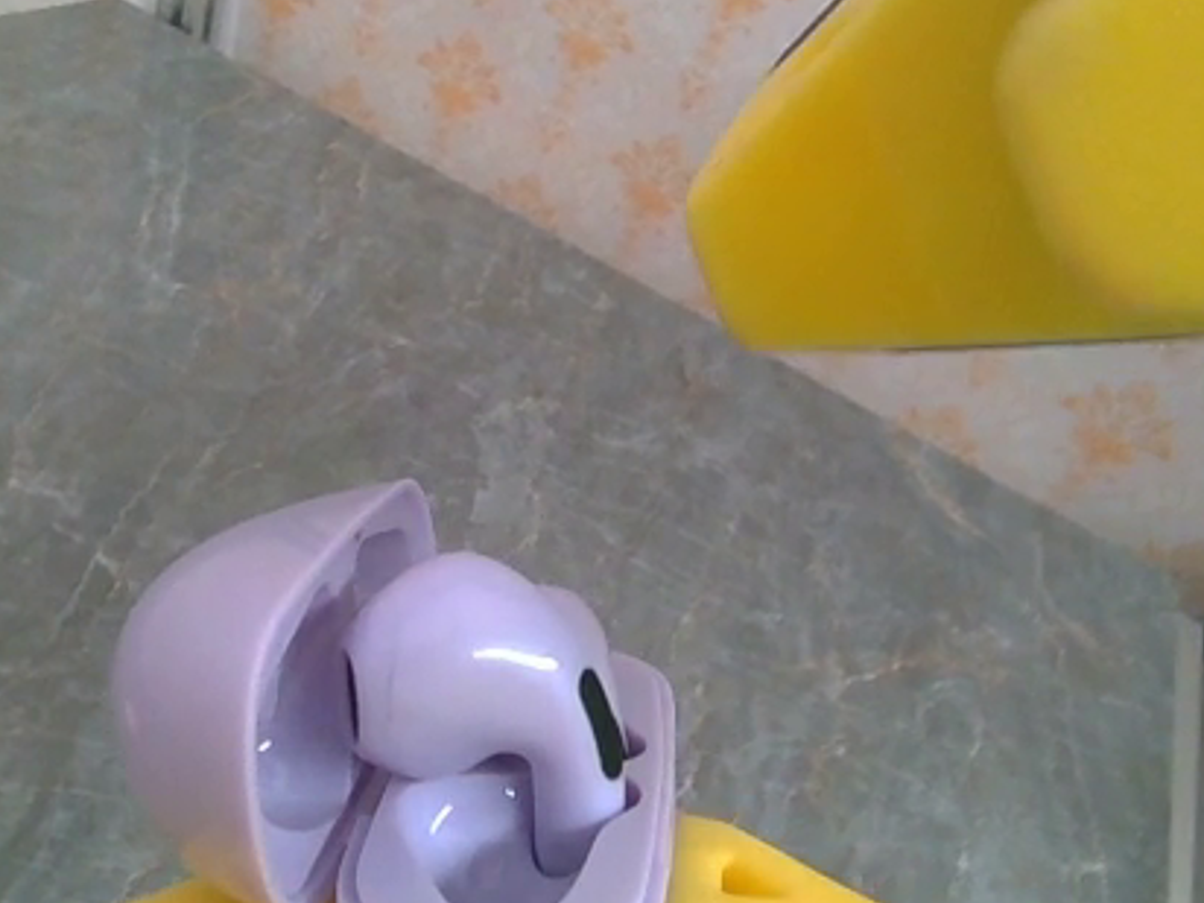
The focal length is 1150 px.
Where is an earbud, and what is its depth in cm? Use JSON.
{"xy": [477, 664], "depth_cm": 7.5}
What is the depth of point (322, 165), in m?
0.637
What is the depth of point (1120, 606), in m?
0.537
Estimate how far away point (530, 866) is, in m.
0.078
